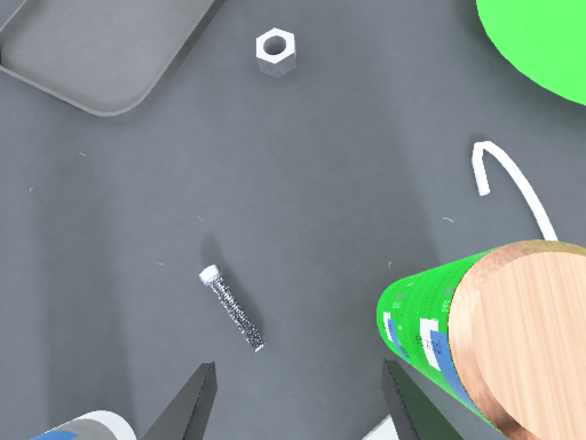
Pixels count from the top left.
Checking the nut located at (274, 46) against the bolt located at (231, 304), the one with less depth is the bolt.
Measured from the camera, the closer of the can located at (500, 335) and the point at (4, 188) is the can located at (500, 335).
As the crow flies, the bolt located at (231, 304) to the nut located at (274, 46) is 22.0cm.
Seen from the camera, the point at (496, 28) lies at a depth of 22.9cm.
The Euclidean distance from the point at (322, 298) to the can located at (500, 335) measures 14.2cm.
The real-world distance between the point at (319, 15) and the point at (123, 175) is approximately 22.8cm.
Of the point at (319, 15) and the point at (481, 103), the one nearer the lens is the point at (481, 103).
